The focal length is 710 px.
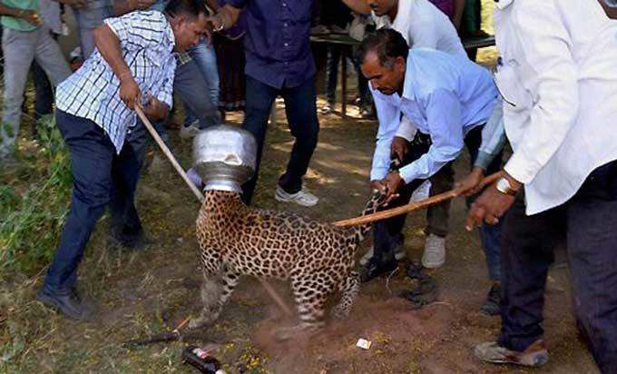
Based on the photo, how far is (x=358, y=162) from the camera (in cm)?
695

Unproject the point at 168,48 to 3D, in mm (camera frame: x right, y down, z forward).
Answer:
(-853, -842, 4324)

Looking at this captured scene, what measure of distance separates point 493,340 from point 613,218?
4.68 feet

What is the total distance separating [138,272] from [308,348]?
58.6 inches

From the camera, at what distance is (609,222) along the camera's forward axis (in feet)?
9.96

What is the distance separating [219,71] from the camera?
7199mm

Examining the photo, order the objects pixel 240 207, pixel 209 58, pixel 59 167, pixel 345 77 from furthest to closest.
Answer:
pixel 345 77, pixel 209 58, pixel 59 167, pixel 240 207

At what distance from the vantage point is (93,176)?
425 centimetres

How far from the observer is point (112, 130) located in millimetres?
4254

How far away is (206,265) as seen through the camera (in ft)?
13.6

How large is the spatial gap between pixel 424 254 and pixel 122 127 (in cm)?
227

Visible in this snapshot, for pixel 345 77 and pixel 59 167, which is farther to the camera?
pixel 345 77

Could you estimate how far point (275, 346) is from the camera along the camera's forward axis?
4180 millimetres

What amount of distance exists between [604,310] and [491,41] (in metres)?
4.70

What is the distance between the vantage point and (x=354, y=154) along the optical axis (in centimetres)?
711

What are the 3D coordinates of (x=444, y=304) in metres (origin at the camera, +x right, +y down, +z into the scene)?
(0.88, 0.76, 4.61)

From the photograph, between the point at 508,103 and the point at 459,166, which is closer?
the point at 508,103

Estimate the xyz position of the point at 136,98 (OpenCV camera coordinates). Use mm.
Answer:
(-994, -512, 4109)

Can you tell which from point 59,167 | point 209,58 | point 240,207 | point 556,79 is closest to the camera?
point 556,79

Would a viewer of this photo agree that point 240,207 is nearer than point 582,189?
No

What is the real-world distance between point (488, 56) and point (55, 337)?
7.32 meters

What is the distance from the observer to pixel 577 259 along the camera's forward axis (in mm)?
3182

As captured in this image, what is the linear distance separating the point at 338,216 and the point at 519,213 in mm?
2512
